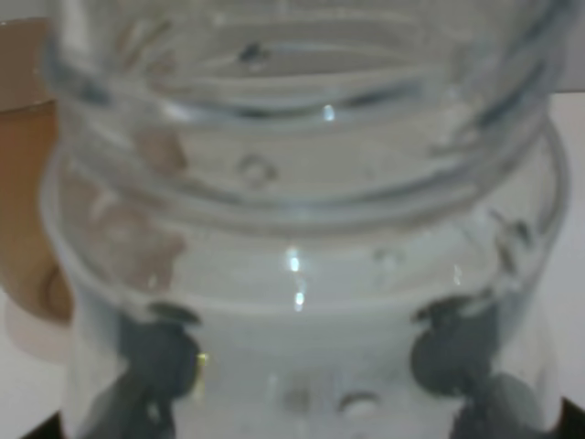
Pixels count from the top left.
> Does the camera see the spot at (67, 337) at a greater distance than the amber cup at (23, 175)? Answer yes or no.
Yes
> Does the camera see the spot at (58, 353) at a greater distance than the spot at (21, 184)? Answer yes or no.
Yes
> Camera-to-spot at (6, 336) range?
21.3 cm
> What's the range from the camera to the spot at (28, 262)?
19.9 cm
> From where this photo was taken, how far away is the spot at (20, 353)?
20.7 cm
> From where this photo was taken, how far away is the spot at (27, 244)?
19.2 cm
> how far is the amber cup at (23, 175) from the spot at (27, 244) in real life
3.3 cm
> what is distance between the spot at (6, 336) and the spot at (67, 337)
2.3 cm
